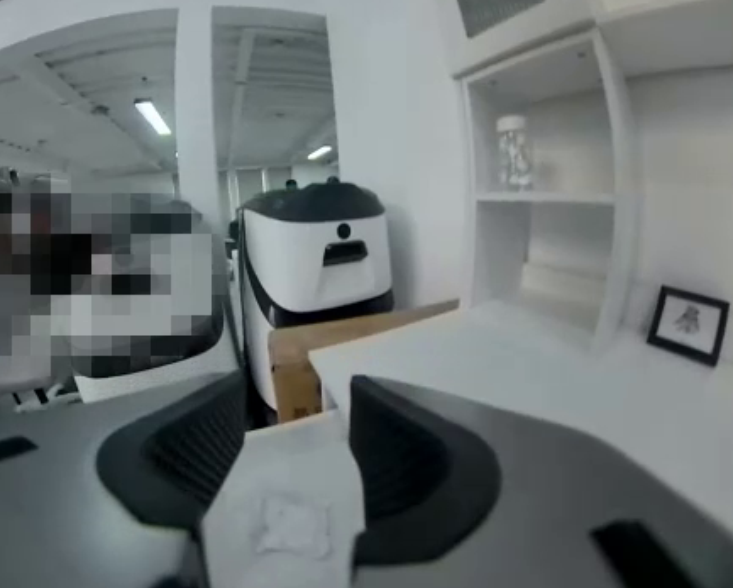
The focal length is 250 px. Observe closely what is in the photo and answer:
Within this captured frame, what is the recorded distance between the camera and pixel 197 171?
1.069 meters

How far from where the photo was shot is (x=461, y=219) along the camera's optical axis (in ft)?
2.665

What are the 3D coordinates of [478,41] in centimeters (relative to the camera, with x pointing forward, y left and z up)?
(34.0, -24.5, 45.0)

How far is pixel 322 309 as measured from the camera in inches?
32.66

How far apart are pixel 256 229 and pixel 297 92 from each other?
2979 mm

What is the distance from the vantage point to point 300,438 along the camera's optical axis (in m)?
0.436

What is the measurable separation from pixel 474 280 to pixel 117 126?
4.502 meters

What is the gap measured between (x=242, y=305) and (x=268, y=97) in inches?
123.68

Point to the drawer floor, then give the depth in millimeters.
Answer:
(307, 466), 426 millimeters

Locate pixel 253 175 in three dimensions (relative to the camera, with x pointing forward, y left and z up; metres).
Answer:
(5.173, 2.622, 2.803)

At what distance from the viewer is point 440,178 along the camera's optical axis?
835mm

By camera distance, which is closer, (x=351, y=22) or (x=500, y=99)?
(x=500, y=99)

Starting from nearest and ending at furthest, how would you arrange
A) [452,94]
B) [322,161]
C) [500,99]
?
[500,99]
[452,94]
[322,161]

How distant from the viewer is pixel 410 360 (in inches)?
16.66

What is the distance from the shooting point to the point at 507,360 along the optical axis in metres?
0.412

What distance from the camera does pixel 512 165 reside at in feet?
1.441

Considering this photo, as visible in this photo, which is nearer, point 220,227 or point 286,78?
point 220,227

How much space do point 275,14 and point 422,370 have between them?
6.859ft
